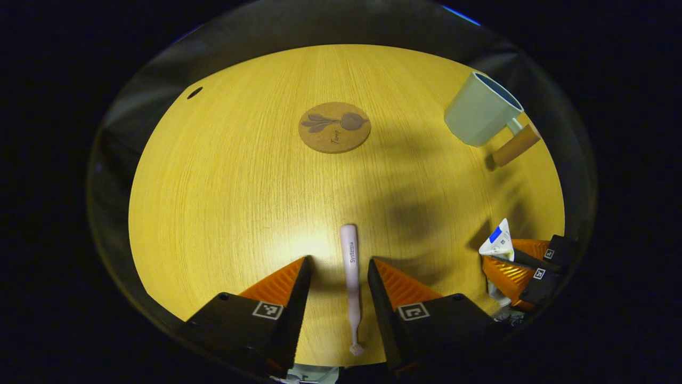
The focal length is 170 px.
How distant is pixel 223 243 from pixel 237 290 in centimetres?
6.5

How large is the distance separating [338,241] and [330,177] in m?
0.071

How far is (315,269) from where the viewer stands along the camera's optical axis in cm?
14.6

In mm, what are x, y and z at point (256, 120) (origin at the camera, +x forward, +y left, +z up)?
(189, 113, 115)

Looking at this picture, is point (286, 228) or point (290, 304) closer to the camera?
point (290, 304)

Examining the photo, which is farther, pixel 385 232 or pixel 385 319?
pixel 385 232

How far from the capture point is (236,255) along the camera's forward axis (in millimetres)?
149

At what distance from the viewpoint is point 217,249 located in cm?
15.0

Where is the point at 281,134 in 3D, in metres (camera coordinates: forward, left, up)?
(0.181, 0.070, 0.083)

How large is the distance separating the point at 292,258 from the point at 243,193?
93 mm

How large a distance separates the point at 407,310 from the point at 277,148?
0.200 metres

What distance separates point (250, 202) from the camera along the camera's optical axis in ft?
0.529

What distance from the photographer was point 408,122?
0.182 m

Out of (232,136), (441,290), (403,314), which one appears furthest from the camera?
(232,136)

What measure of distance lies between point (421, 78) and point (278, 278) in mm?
385

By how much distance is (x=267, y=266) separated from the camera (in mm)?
146

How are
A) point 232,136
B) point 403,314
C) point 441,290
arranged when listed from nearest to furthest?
point 403,314
point 441,290
point 232,136

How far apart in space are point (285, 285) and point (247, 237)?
86 mm

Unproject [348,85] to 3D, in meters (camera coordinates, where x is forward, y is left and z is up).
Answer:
(0.200, -0.012, 0.184)

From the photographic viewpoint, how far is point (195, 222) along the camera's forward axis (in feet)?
0.516

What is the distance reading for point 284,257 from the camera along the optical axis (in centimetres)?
14.9

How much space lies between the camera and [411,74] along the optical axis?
0.216 meters

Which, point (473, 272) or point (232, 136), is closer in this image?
point (473, 272)
